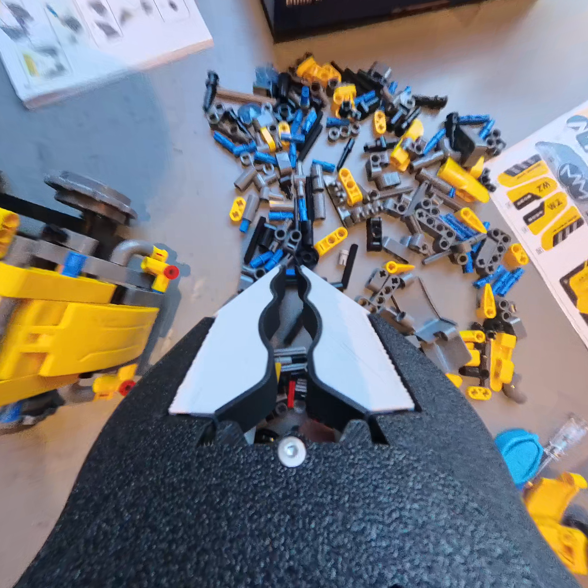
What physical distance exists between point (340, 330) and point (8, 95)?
248 mm

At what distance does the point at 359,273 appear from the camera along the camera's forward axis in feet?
0.544

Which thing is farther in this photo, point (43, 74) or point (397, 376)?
point (43, 74)

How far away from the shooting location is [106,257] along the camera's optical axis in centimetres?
14.5

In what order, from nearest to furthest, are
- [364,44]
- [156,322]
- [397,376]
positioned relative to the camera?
1. [397,376]
2. [156,322]
3. [364,44]

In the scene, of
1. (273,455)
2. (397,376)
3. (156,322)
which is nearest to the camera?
(273,455)

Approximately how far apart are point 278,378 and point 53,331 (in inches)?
4.19

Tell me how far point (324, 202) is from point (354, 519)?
153 millimetres

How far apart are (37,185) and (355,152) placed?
0.670 ft

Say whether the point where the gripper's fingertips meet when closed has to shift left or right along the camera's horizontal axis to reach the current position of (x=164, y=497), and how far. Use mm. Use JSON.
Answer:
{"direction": "left", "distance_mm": 23}

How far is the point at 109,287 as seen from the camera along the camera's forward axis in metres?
0.096

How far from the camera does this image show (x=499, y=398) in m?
0.168

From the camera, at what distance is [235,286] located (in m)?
0.159

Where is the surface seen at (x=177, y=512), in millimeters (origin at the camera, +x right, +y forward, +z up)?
(-20, 43, -38)

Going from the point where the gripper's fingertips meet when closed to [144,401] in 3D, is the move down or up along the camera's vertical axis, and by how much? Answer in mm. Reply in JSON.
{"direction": "down", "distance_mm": 42}

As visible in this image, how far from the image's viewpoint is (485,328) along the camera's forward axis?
167 mm

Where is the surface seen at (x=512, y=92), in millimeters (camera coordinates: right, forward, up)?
(163, 184, 150)

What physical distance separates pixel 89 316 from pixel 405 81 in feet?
0.785

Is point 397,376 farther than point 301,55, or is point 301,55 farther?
point 301,55

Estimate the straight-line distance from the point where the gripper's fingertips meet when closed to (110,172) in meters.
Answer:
0.132

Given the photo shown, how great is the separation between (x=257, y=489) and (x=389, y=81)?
242 millimetres

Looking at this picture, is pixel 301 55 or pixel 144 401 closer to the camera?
pixel 144 401

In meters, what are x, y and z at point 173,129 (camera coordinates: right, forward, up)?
(-0.079, 0.162, 0.108)

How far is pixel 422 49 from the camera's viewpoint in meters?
0.181

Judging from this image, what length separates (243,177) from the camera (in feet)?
0.514

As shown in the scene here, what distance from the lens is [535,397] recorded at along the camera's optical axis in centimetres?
17.0

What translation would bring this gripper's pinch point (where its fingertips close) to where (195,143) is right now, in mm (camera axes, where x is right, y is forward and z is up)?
(-64, 10, 85)
